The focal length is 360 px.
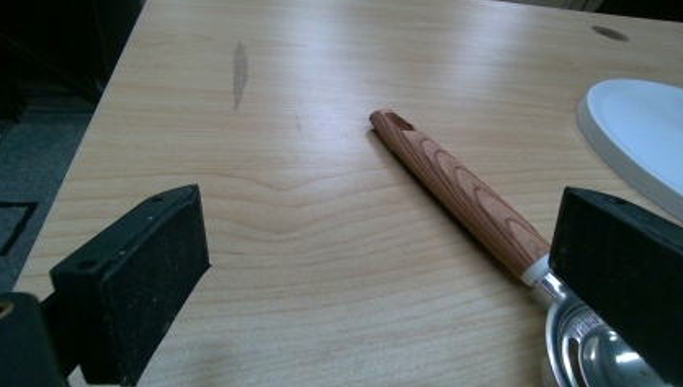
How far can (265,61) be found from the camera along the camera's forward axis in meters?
0.25

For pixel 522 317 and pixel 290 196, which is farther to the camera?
pixel 290 196

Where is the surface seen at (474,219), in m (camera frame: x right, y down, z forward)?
(0.059, 0.011, 0.156)

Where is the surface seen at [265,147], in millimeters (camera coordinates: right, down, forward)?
(-40, -24, 186)

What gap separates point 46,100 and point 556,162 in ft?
4.63

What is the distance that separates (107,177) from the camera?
15.5 cm

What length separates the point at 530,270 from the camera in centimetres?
13.8

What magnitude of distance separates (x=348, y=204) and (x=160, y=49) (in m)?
0.18

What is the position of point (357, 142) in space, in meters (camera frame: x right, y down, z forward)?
(0.009, -0.029, 0.202)

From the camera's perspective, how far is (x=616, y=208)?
0.07 meters

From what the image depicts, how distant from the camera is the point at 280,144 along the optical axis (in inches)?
7.45

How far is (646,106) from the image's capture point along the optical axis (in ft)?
0.91

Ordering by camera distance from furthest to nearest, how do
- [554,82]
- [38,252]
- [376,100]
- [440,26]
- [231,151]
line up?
1. [440,26]
2. [554,82]
3. [376,100]
4. [231,151]
5. [38,252]

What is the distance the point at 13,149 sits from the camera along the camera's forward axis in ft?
3.10

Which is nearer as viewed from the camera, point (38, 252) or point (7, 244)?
point (38, 252)

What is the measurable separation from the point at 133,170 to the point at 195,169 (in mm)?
27

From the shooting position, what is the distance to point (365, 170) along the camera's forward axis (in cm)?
18.6

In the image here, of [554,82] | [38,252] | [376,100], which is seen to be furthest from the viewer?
[554,82]

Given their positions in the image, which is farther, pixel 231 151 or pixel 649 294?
pixel 231 151

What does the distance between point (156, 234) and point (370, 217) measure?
0.11 meters

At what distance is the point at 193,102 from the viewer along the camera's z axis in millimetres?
204

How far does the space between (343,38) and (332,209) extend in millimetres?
197

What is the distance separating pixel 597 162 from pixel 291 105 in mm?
201
